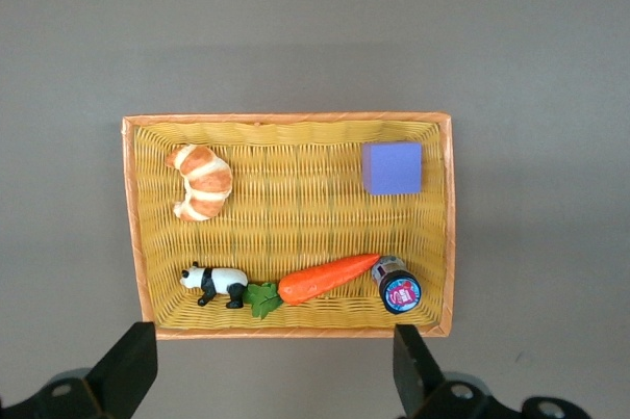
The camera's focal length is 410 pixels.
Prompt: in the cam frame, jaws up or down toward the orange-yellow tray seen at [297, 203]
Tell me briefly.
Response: I'd say up.

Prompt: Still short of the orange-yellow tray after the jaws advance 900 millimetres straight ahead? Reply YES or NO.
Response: NO

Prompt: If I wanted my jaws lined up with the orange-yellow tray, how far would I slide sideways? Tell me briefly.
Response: My estimate is 6 millimetres right.

